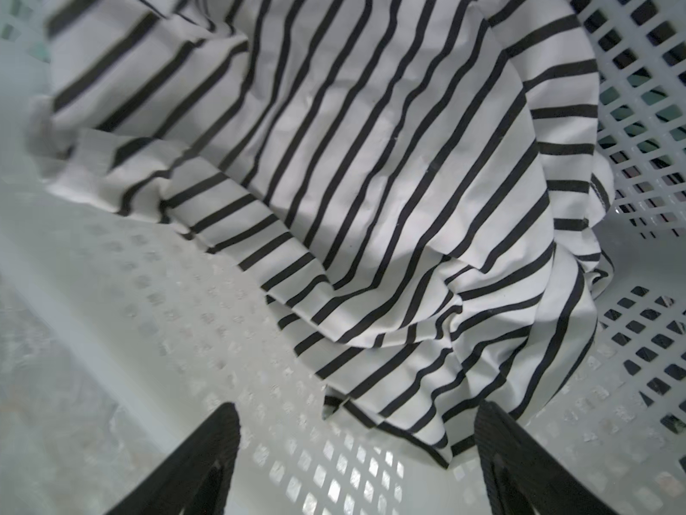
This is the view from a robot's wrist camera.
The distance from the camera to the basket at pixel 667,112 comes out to 0.128m.
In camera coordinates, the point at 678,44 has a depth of 0.109m.
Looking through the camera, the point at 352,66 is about 0.165m away.
